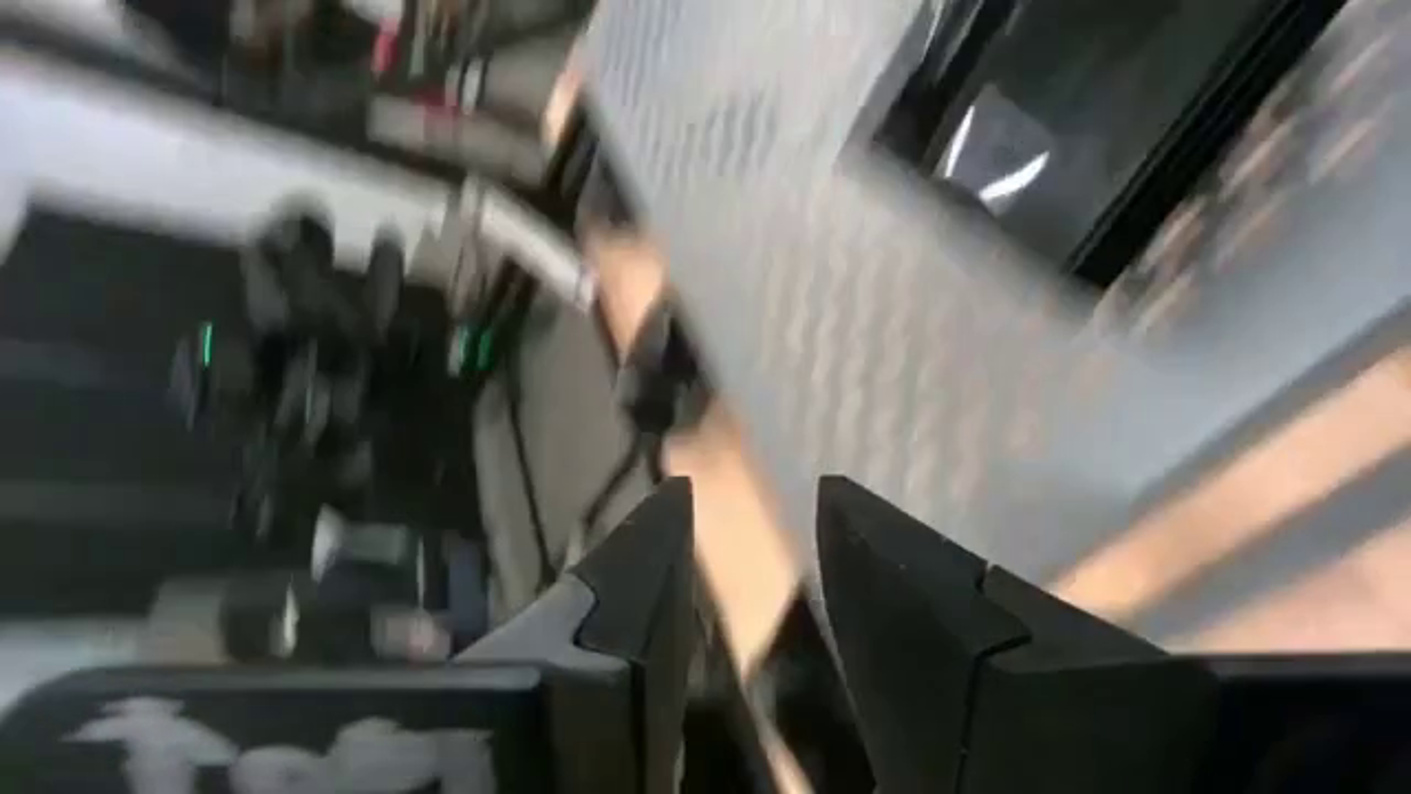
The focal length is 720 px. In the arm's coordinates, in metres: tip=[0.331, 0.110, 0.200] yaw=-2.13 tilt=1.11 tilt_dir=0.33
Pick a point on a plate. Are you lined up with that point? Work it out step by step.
Plate: pixel (1083, 111)
Going straight down, the gripper lands at: (1000, 529)
Error right in the image ~ 0.032 m
Error up in the image ~ 0.070 m
Image right, in the arm's axes = (cos(yaw), sin(yaw)) = (cos(-2.13), sin(-2.13)) = (-0.531, -0.848)
Image up, in the arm's axes = (-sin(yaw), cos(yaw)) = (0.848, -0.531)
Move = error right * image right + error up * image up = 0.032 * (-0.531, -0.848) + 0.070 * (0.848, -0.531) = (0.042, -0.064) m
New position = tip + move = (0.331, 0.110) + (0.042, -0.064) = (0.373, 0.046) m
Distance to move = sqrt(0.042**2 + (-0.064)**2) = 0.077 m
Lined up (within 0.02 m)? 0.077 >= 0.02, so no
